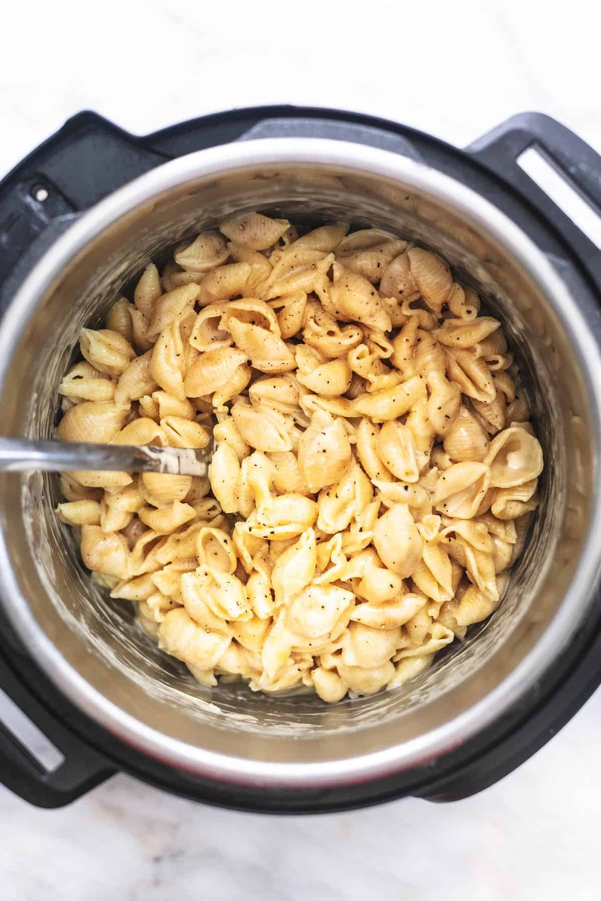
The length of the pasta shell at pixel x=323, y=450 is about 1.3 inches.
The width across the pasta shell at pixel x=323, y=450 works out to 0.9 inches.
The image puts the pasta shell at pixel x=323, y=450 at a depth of 19.0 inches.
